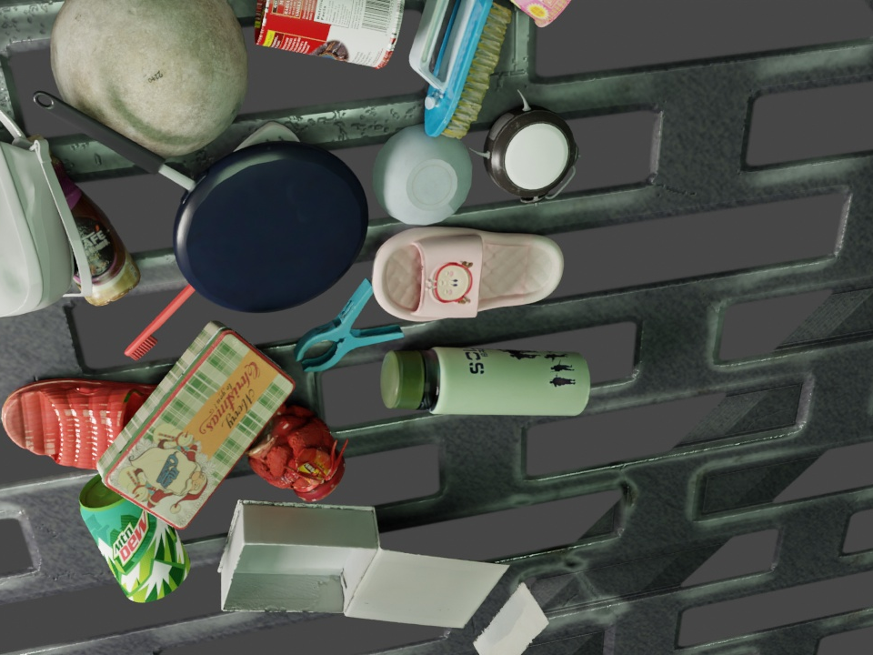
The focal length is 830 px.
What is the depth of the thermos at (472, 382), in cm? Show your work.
Edge pixels: (379, 381), (591, 381)
Real size parallel to the image plane ≈ 24.1 cm
Apparent size = 591 − 379 = 212 px
Distance = focal length × real size / apparent size = 830 × 24.1 / 212 = 94.4 cm
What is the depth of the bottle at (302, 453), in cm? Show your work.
Edge pixels: (264, 428), (338, 484)
Real size parallel to the image plane ≈ 10.4 cm
Apparent size = √((338 − 264)² + (484 − 428)²) = 93 px
Distance = focal length × real size / apparent size = 830 × 10.4 / 93 = 92.8 cm
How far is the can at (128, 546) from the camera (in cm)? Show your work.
Edge pixels: (97, 475), (166, 596)
Real size parallel to the image plane ≈ 15.9 cm
Apparent size = √((166 − 97)² + (596 − 475)²) = 139 px
Distance = focal length × real size / apparent size = 830 × 15.9 / 139 = 94.9 cm
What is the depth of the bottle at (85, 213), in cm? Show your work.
Edge pixels: (39, 135), (97, 306)
Real size parallel to the image plane ≈ 17.2 cm
Apparent size = √((97 − 39)² + (306 − 135)²) = 181 px
Distance = focal length × real size / apparent size = 830 × 17.2 / 181 = 78.9 cm
